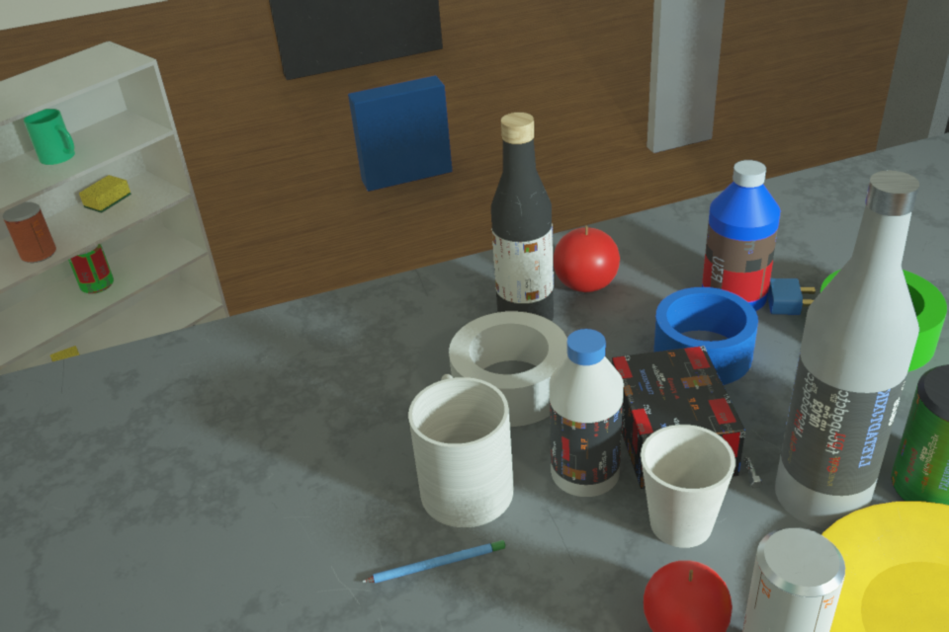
The bottle at pixel (742,236) is at a depth of 93.9 cm.
The z-distance from the camera to the spot at (723,586) is 67.8 cm.
Of the two, the spot at (81,449) and the spot at (486,457), the one nearest the camera is the spot at (486,457).
In this image, the depth of the spot at (540,223) is roughly 91.9 cm.
Of the spot at (594,449) and the spot at (615,258), the one with the larger depth is the spot at (615,258).
Along the camera's viewing axis, the spot at (778,239) is 110.2 cm out.
